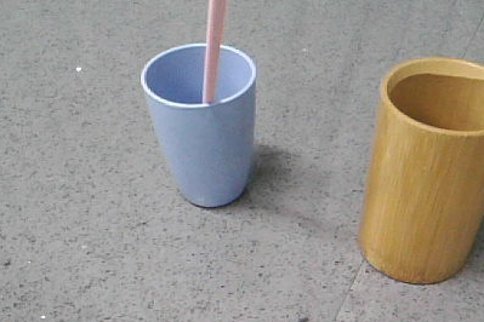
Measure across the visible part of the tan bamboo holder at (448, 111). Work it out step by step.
Physical span ≈ 14.7 cm
Edge pixels: (386, 272), (465, 61)
Apparent span = √((465 − 386)² + (272 − 61)²) = 225 px
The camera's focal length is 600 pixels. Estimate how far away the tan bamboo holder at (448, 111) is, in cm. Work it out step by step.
Depth = focal length × physical span / apparent span = 600 × 14.7 / 225 = 39.2 cm
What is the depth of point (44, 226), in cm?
45.6
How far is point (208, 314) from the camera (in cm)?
40.0
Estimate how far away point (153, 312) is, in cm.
40.1
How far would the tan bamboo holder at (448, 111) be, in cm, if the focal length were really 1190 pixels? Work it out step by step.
Depth = focal length × physical span / apparent span = 1190 × 14.7 / 225 = 77.7 cm
